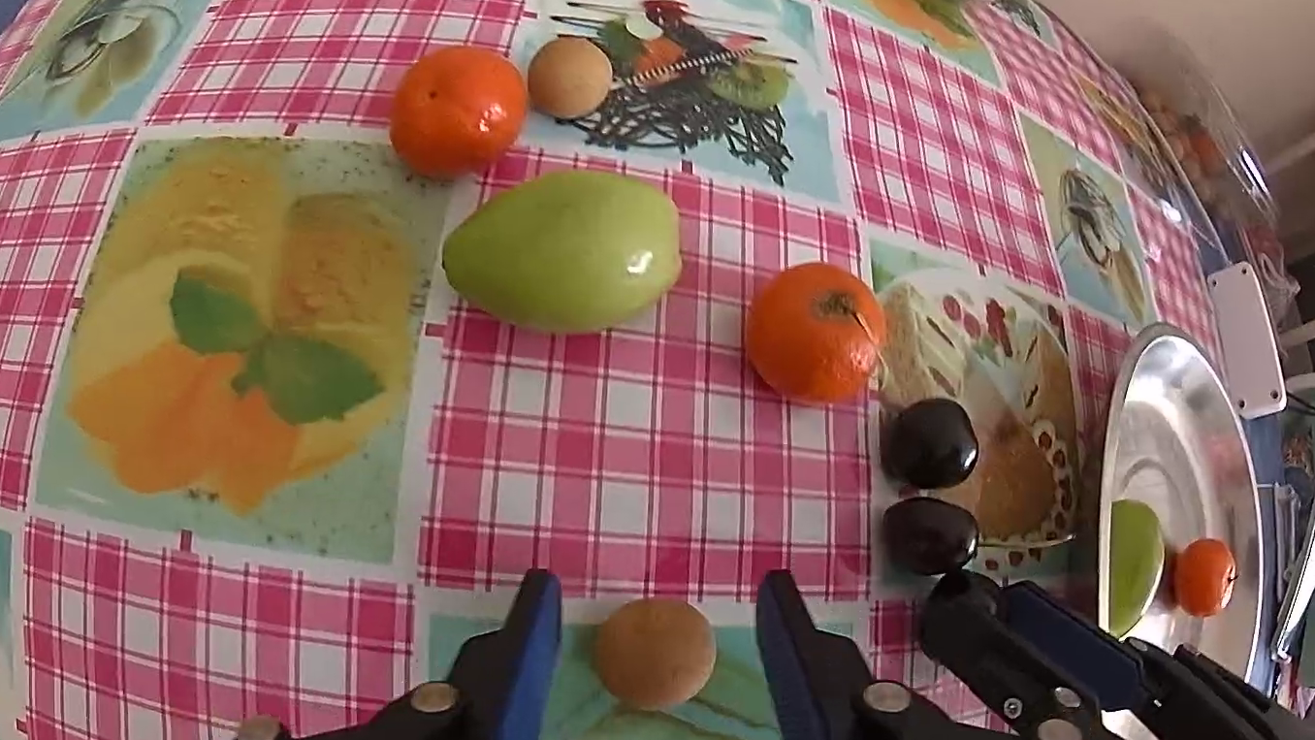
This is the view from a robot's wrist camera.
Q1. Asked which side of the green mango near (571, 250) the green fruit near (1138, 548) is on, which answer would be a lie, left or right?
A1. left

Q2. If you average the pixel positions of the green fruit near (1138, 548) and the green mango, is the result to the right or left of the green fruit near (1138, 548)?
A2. left

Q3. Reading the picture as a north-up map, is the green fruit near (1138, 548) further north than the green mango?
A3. no

